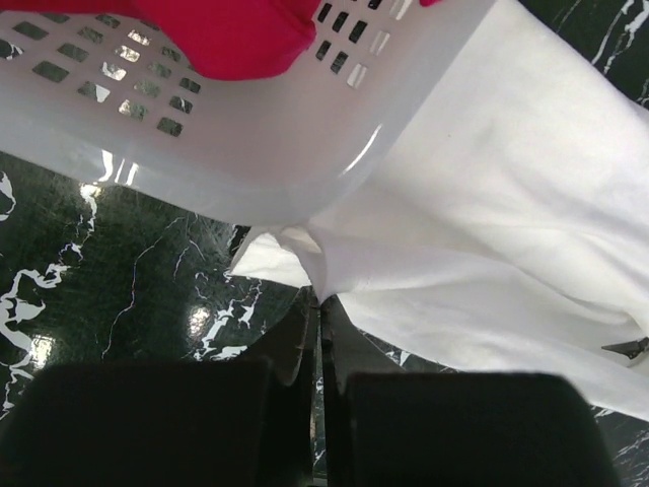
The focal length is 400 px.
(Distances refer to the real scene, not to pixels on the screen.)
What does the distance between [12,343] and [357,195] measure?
0.244 m

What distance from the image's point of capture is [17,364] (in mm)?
267

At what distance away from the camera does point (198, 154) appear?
0.110 metres

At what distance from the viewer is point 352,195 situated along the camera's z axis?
242 millimetres

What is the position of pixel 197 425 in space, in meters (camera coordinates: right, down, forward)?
(-0.010, 0.014, 0.031)

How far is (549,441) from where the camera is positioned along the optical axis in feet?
0.100

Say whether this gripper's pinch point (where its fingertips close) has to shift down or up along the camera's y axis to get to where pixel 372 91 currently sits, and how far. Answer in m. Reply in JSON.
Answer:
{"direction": "up", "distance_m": 0.061}

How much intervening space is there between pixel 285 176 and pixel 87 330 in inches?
8.74

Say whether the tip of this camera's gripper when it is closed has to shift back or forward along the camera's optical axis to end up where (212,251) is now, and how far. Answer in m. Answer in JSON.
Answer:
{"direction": "forward", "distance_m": 0.096}

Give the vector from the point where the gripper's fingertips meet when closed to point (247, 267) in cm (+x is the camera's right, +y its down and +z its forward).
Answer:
(-4.8, -0.6, 10.4)

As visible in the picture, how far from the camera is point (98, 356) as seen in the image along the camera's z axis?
0.906ft

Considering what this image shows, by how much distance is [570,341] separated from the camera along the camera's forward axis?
32.1 cm

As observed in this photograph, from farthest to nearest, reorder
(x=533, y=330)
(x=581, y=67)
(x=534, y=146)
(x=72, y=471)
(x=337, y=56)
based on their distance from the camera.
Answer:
1. (x=533, y=330)
2. (x=534, y=146)
3. (x=581, y=67)
4. (x=337, y=56)
5. (x=72, y=471)

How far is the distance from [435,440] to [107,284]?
25.9 cm

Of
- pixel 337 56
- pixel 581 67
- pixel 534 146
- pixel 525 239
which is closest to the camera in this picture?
pixel 337 56

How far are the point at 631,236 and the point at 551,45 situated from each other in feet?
0.551

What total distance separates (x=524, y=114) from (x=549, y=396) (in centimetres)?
23.2

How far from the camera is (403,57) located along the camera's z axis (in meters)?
0.101

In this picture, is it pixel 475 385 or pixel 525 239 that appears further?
pixel 525 239

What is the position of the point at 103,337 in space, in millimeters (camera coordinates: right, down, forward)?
(-152, 62, 268)

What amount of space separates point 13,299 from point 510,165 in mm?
314

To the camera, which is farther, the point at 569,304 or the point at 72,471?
the point at 569,304

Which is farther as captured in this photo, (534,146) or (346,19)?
(534,146)

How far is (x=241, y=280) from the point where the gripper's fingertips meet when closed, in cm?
12.6

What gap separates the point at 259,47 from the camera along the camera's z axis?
0.379 feet

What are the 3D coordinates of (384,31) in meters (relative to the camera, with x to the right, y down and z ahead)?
(0.016, -0.059, 0.108)

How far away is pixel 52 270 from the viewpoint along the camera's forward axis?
0.232m
